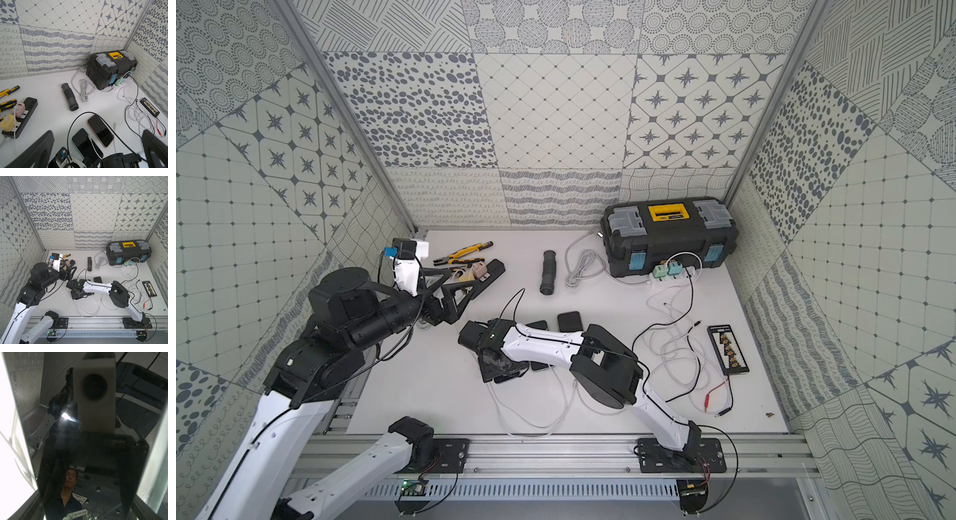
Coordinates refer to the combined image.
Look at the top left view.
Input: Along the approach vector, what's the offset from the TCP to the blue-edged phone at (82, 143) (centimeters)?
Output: 19.2 cm along the approach axis.
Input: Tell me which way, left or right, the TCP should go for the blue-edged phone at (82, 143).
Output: Left.
